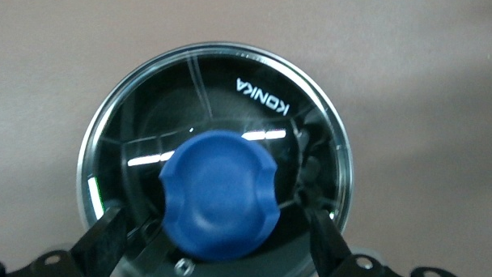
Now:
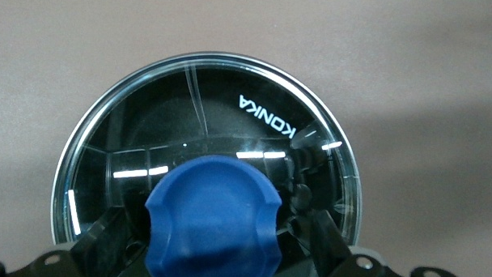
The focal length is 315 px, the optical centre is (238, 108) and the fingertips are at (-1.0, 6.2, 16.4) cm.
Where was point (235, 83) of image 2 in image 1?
[233, 69]
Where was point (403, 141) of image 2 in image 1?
[397, 115]
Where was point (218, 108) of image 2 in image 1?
[218, 92]
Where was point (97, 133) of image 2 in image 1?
[111, 124]
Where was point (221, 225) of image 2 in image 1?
[226, 189]
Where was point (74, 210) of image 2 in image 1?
[97, 194]
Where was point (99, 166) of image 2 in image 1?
[116, 156]
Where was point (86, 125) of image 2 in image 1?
[101, 117]
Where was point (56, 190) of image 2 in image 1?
[80, 176]
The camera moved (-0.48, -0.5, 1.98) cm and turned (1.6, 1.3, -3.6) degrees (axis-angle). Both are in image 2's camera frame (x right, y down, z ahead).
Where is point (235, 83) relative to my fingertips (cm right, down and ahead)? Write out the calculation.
Same point in image 1: (233, 69)
Lens distortion: small
With the camera's turn undone = (233, 69) rotated by (-1.6, -1.3, 3.6) degrees = (228, 77)
Disparity in x = 228 - 235 = -7 px, too small to triangulate
Depth by eye ≈ 18.6 cm
Right of the camera = (x - centre x) × depth / focal length = (235 - 238) × 18.6 / 315 = -0.2 cm
Down from the camera = (y - centre y) × depth / focal length = (83 - 108) × 18.6 / 315 = -1.5 cm
From the fingertips = (right, down, depth) - fingertips = (-0.2, -1.5, 18.6) - (-1.0, 6.2, 16.4) = (0.8, -7.7, 2.2) cm
If I closed now, would that point be between the fingertips? no
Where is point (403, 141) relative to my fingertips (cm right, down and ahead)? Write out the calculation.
Same point in image 1: (397, 115)
Lens distortion: small
With the camera's turn undone = (397, 115) rotated by (-1.6, -1.3, 3.6) degrees = (387, 133)
Disparity in x = 387 - 403 = -16 px
Pixels from centre = 387 - 238 = 149 px
Depth = (focal length × move right - pixels from centre × move ahead) / disparity = (315 × (-0.48) - 149 × 1.98) / (-16) = (-151.2 - 295.02) / (-16) = -446.22 / (-16) = 27.9 cm
Right of the camera = (x - centre x) × depth / focal length = (403 - 238) × 27.9 / 315 = 14.6 cm
Down from the camera = (y - centre y) × depth / focal length = (141 - 108) × 27.9 / 315 = 2.9 cm
From the fingertips = (right, down, depth) - fingertips = (14.6, 2.9, 27.9) - (-1.0, 6.2, 16.4) = (15.6, -3.3, 11.5) cm
If I closed now, would that point be between the fingertips? no
